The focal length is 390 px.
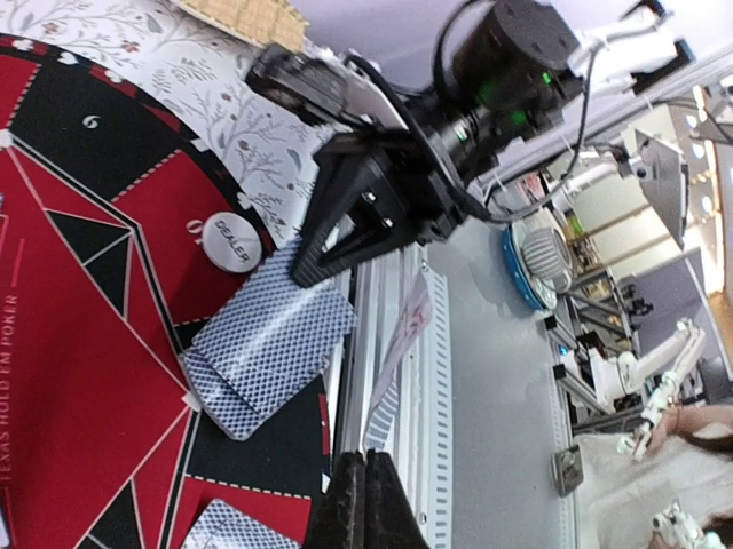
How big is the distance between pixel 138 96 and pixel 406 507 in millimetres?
313

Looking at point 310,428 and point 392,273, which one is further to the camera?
point 392,273

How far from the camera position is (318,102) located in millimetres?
182

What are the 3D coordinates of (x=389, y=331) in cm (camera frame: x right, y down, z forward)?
(2.4, 5.7, 36.0)

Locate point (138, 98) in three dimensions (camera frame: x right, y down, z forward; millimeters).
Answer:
(-173, -131, 246)

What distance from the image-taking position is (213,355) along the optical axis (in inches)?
7.52

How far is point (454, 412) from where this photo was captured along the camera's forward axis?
38.1cm

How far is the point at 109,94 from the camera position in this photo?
0.23 metres

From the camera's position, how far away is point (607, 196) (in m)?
3.81

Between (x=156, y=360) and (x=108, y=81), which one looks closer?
(x=156, y=360)

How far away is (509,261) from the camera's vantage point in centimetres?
67.3

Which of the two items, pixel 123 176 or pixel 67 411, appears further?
pixel 123 176

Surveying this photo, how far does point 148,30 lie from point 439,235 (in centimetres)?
32.0

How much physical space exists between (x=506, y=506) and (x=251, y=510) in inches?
13.18

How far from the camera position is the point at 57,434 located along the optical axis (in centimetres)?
13.8

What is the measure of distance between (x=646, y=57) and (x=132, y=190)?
461mm

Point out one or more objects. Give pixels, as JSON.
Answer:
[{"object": "card", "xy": [403, 343]}]

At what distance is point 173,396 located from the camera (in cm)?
19.3
